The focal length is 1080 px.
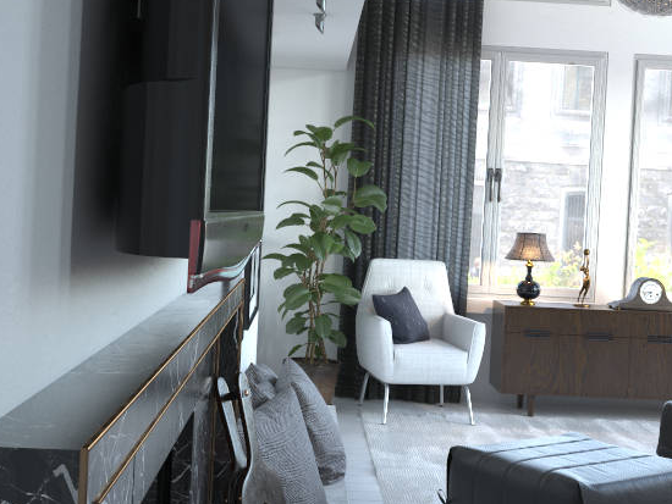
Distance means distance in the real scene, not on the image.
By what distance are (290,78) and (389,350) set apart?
1.78 m

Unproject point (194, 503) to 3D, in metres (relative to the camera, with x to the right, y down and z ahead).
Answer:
(-0.25, 0.45, 1.95)

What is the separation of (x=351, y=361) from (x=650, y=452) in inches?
71.6

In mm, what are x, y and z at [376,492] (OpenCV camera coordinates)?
(158, 927, 4189)

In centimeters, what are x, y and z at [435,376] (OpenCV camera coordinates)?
(51, 64, 555)

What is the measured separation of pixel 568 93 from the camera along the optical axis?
20.8ft

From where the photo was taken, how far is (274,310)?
20.7 feet

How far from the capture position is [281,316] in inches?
249

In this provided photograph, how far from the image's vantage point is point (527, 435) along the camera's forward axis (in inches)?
213

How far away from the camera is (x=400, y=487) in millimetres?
4264

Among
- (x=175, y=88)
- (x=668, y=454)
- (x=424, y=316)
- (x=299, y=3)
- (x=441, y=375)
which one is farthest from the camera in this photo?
(x=424, y=316)

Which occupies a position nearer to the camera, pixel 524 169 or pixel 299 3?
pixel 299 3

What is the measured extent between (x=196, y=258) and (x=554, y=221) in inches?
221

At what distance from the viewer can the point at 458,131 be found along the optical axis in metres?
6.17

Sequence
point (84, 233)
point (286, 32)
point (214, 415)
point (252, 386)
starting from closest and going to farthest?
point (84, 233), point (214, 415), point (252, 386), point (286, 32)

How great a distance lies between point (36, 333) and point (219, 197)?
1.06 ft

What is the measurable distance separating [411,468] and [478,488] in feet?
4.53

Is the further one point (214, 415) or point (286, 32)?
point (286, 32)

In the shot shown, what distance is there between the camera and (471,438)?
5.24m

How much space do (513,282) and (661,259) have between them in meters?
0.89

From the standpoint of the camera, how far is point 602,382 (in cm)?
589

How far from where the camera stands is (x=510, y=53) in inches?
248
